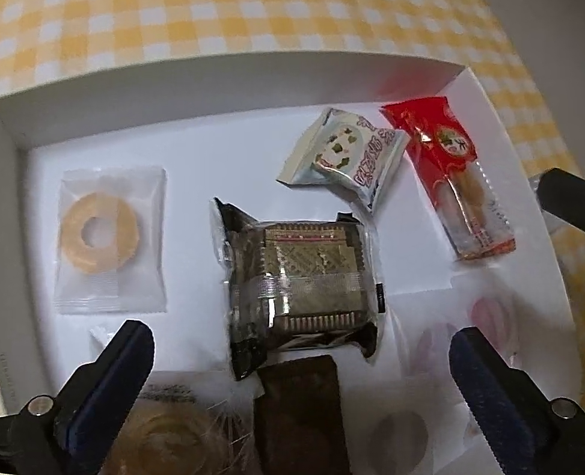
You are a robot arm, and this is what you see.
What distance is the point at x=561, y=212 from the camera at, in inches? Close to 5.1 in.
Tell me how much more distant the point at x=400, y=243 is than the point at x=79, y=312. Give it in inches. 2.8 in behind.
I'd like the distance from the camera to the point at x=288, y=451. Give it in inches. I'd estimate 6.3 in.
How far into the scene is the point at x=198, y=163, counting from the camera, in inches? I'd say 7.9 in.
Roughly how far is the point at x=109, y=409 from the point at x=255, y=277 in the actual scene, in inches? Somewhere around 3.7 in.
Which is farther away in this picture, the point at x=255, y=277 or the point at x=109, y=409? The farther one is the point at x=255, y=277.
